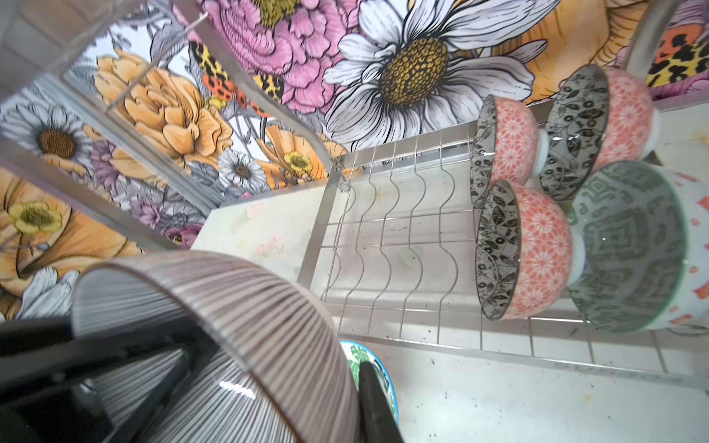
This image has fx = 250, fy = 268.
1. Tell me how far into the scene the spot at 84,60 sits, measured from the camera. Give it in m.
about 0.465 meters
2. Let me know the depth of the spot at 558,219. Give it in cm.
about 17.6 centimeters
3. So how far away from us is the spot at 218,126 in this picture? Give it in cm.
about 52.7 centimeters
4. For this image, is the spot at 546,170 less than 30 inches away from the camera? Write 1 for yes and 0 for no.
1
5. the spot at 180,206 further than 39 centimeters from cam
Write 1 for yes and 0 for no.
1
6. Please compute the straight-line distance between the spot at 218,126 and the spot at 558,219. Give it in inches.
about 23.1 inches
